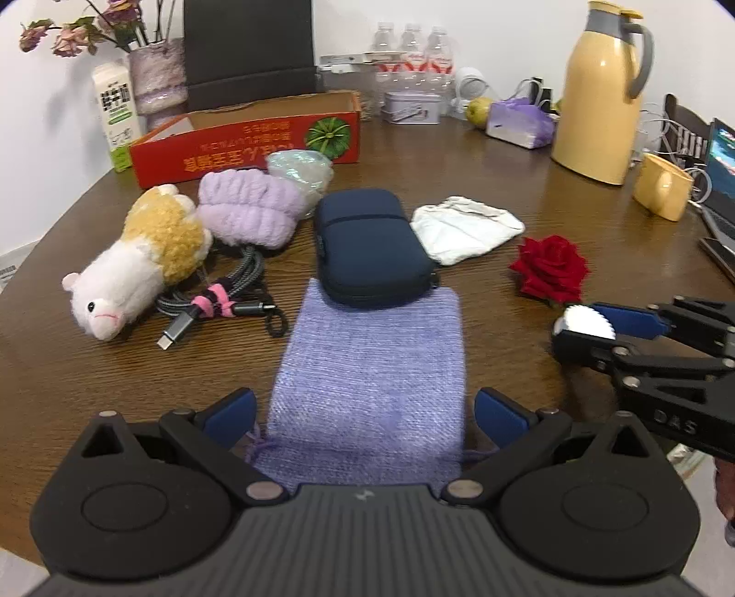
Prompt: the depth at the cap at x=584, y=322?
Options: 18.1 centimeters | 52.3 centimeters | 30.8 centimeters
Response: 18.1 centimeters

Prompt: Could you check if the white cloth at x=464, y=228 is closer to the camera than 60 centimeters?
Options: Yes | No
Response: Yes

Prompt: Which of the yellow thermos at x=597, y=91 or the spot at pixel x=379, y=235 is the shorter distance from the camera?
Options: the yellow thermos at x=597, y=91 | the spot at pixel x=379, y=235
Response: the spot at pixel x=379, y=235

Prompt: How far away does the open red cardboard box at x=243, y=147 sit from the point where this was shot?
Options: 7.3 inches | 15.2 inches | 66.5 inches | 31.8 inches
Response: 15.2 inches

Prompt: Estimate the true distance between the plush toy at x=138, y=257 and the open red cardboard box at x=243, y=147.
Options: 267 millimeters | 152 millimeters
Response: 267 millimeters

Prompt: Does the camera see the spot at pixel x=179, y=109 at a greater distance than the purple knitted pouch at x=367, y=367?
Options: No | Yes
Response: Yes

